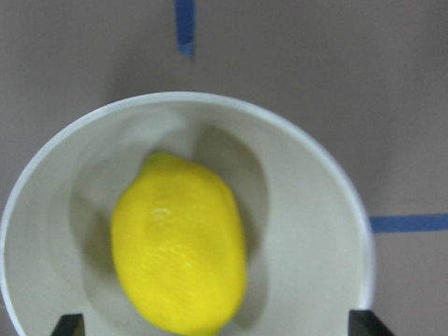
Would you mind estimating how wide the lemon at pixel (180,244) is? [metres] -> 0.06 metres
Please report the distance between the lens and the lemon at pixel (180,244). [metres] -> 0.18 metres
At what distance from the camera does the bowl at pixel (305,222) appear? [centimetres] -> 21 centimetres
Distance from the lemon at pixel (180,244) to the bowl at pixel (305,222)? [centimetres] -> 7 centimetres
